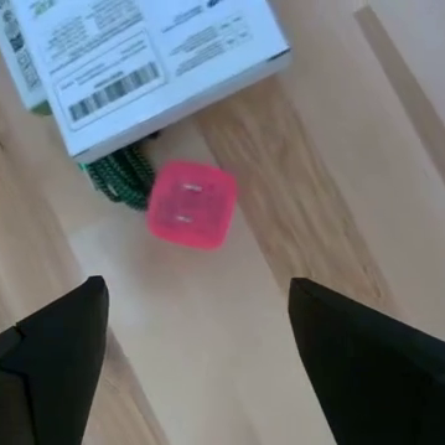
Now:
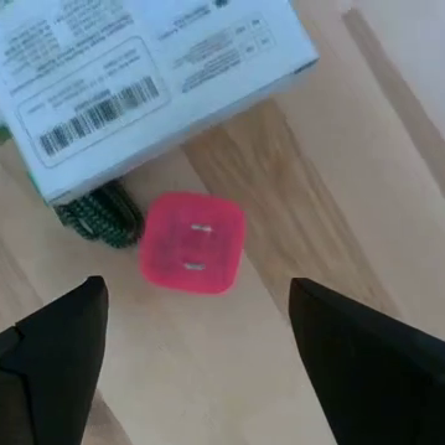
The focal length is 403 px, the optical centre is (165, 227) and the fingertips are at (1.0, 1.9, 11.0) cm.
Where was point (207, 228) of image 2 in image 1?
[198, 188]
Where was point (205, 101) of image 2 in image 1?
[194, 82]
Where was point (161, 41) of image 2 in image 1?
[163, 34]
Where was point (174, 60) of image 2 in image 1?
[172, 49]
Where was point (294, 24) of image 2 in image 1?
[270, 21]
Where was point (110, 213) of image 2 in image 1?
[131, 178]
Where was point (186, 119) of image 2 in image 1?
[180, 96]
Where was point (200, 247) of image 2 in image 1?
[198, 207]
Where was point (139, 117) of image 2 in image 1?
[143, 93]
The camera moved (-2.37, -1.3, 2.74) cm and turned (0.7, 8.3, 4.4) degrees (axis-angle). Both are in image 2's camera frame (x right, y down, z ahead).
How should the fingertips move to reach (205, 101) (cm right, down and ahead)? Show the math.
In image 1: (194, 82)
Lens distortion: small
Without the rotation = (194, 82) rotated by (-0.7, -8.3, -4.4) degrees = (125, 88)
Disparity in x = 125 - 205 = -80 px
Pixels from centre = 125 - 165 = -40 px
Depth = (focal length * move right - pixels from centre * move ahead) / disparity = (403 * (-2.37) - (-40) * 2.74) / (-80) = (-955.11 - (-109.6)) / (-80) = -845.51 / (-80) = 10.6 cm
Right of the camera = (x - centre x) * depth / focal length = (205 - 165) * 10.6 / 403 = 1.1 cm
Down from the camera = (y - centre y) * depth / focal length = (101 - 227) * 10.6 / 403 = -3.3 cm
Offset = (right, down, depth) - fingertips = (1.1, -3.3, 10.6) - (1.0, 1.9, 11.0) = (0.1, -5.2, -0.4) cm
Would the fingertips close on that exact spot? no
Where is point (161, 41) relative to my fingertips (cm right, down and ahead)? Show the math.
In image 1: (163, 34)
Lens distortion: small
Without the rotation = (163, 34) rotated by (-0.7, -8.3, -4.4) degrees = (90, 40)
Disparity in x = 90 - 161 = -71 px
Pixels from centre = 90 - 165 = -75 px
Depth = (focal length * move right - pixels from centre * move ahead) / disparity = (403 * (-2.37) - (-75) * 2.74) / (-71) = (-955.11 - (-205.5)) / (-71) = -749.61 / (-71) = 10.6 cm
Right of the camera = (x - centre x) * depth / focal length = (161 - 165) * 10.6 / 403 = -0.1 cm
Down from the camera = (y - centre y) * depth / focal length = (41 - 227) * 10.6 / 403 = -4.9 cm
Offset = (right, down, depth) - fingertips = (-0.1, -4.9, 10.6) - (1.0, 1.9, 11.0) = (-1.1, -6.8, -0.4) cm
Would the fingertips close on that exact spot? no
